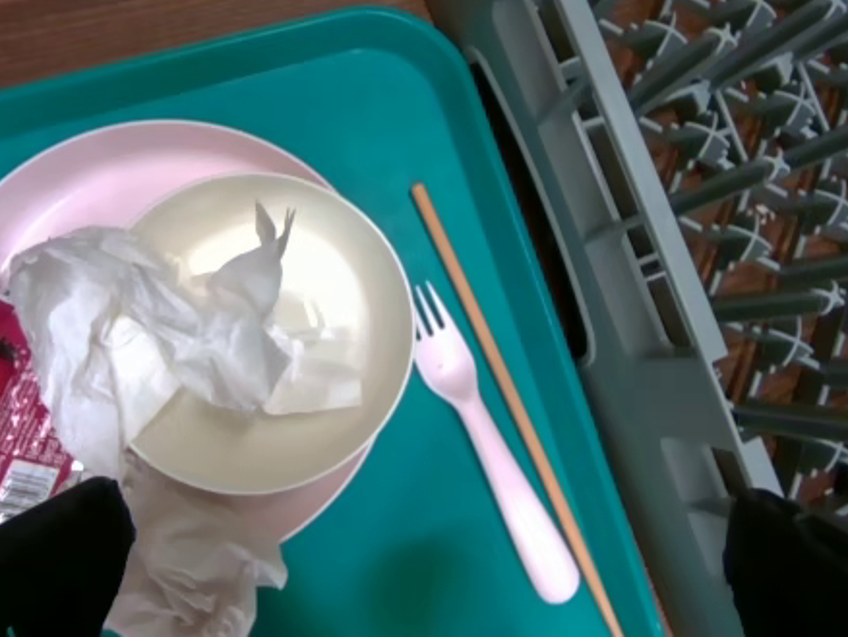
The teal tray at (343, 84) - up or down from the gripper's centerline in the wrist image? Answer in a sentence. To point right at the teal tray at (343, 84), the image-frame shift for the gripper is up.
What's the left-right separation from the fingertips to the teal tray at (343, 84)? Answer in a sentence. Laterally, the teal tray at (343, 84) lies away from the gripper tips by 1.6 inches left.
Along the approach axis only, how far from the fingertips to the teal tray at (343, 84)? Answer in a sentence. The axial distance from the jaws to the teal tray at (343, 84) is 9.4 inches.
